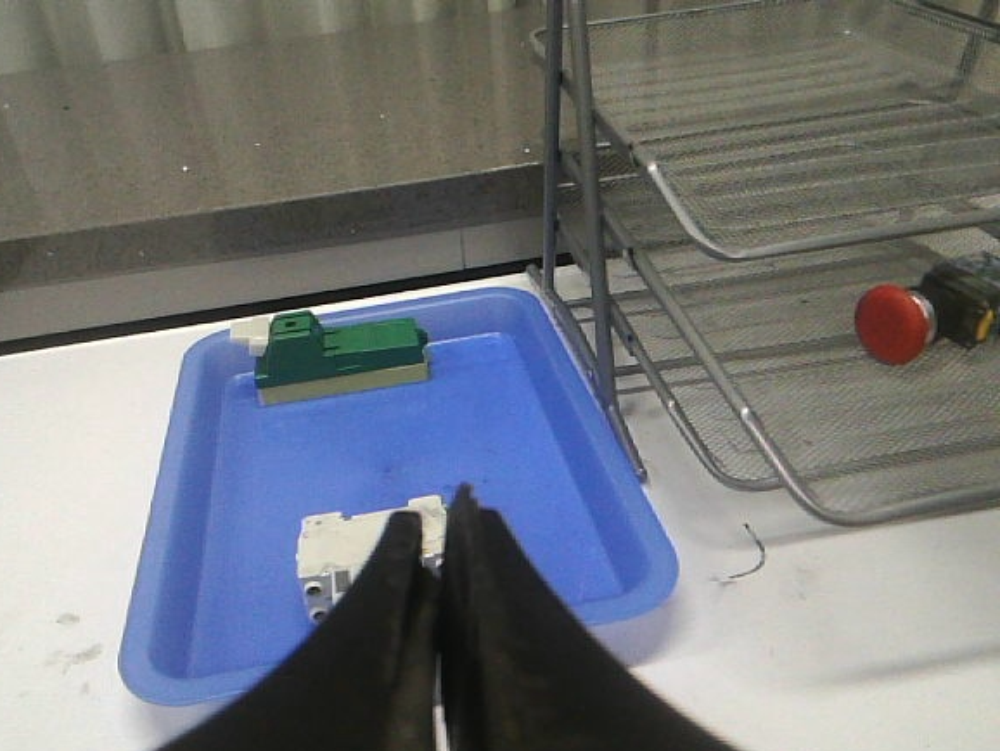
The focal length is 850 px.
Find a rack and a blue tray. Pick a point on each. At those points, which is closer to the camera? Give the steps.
Rack: pixel (779, 156), depth ≈ 46.4 cm
Blue tray: pixel (506, 419), depth ≈ 54.7 cm
Depths: 46.4 < 54.7
Answer: rack
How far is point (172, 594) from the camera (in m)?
0.425
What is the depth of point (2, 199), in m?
0.729
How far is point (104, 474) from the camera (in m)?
0.548
